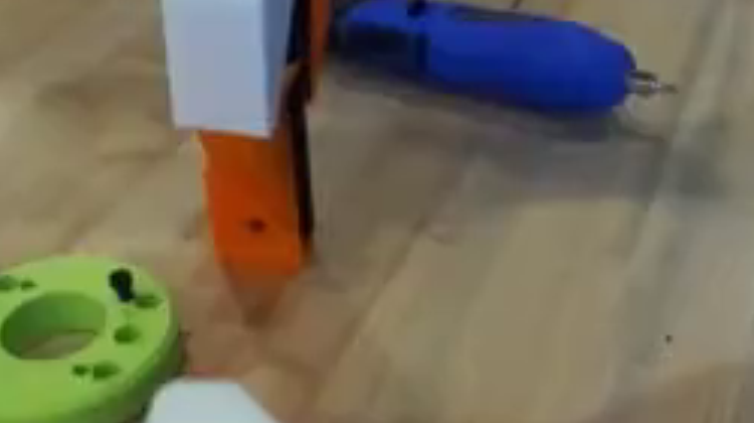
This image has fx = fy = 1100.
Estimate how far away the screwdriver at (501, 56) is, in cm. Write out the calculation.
Actual size ≈ 4.5 cm
Opposite edges: (492, 102), (510, 13)
Size in pixels = √((510 - 492)² + (102 - 13)²) = 91 px
Depth = focal length × actual size / size in pixels = 1100 × 4.5 / 91 = 54.4 cm
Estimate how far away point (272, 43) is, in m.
0.35
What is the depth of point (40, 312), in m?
0.42
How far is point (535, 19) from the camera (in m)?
0.56
